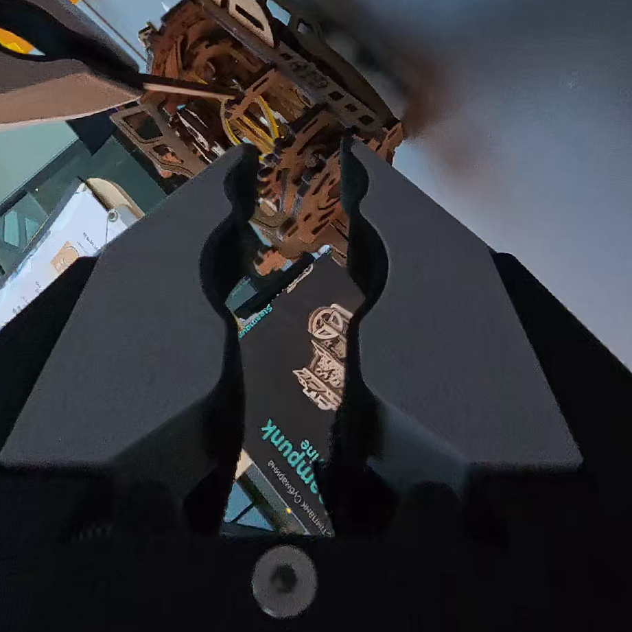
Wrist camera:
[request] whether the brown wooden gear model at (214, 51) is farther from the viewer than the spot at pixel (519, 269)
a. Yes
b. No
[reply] a
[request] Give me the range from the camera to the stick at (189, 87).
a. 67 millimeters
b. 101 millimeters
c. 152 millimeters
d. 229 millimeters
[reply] c
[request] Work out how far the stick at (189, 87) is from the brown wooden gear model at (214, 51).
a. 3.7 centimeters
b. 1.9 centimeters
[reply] a
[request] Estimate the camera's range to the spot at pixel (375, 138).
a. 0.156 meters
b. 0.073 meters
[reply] a
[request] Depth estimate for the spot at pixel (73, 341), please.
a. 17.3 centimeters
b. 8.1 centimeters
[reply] b
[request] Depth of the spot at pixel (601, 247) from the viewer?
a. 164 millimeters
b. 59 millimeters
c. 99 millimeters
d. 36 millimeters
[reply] a
